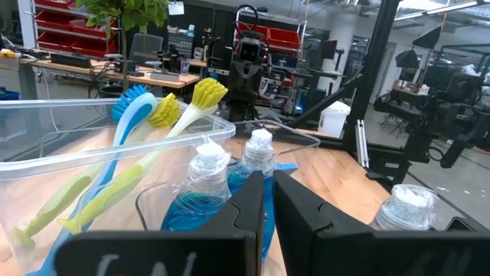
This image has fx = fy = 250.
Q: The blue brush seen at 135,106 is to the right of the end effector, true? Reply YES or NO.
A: NO
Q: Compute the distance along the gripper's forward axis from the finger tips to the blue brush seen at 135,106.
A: 0.243m
